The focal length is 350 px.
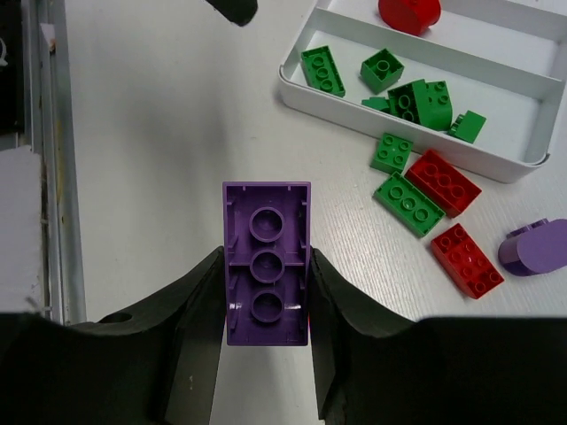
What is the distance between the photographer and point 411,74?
0.381 metres

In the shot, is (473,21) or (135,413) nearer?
(135,413)

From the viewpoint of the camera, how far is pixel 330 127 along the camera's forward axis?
37.7cm

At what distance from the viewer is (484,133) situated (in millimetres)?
357

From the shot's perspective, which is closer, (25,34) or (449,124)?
(449,124)

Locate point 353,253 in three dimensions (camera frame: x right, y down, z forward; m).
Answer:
(0.067, 0.035, 0.338)

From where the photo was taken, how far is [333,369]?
0.072 m

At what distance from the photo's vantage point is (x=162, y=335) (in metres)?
0.067

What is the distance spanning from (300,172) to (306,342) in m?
0.251

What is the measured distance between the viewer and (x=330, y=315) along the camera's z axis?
0.263 feet

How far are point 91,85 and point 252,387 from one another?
0.389 meters

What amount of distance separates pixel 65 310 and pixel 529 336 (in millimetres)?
404

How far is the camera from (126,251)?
356 mm

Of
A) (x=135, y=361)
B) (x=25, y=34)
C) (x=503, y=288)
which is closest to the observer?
(x=135, y=361)

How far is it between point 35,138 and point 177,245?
0.748 ft

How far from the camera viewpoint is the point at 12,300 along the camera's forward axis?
0.347 m

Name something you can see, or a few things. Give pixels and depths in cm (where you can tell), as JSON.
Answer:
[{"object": "red brick", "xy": [409, 11]}, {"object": "rounded purple brick", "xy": [536, 249], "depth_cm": 29.7}, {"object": "tray", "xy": [337, 108], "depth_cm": 35.0}, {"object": "purple rectangular brick", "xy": [267, 275], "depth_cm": 12.9}]

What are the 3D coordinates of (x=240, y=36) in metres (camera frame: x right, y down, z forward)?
(-0.053, -0.220, 0.419)
